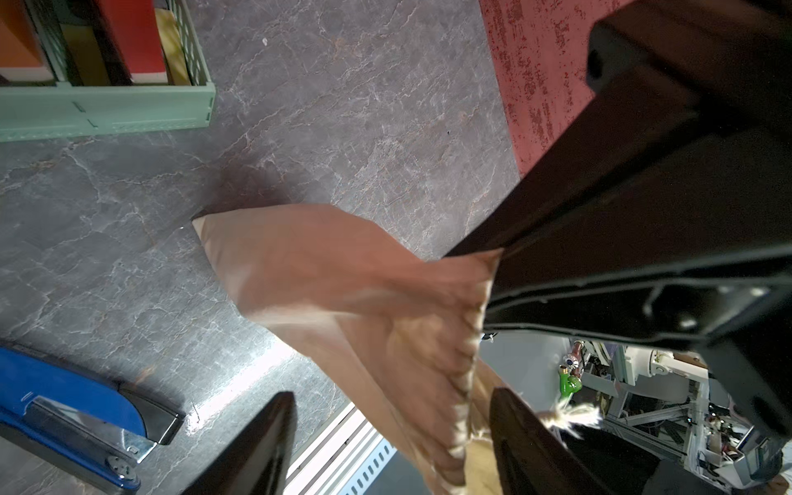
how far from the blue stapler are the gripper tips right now 29.3 cm
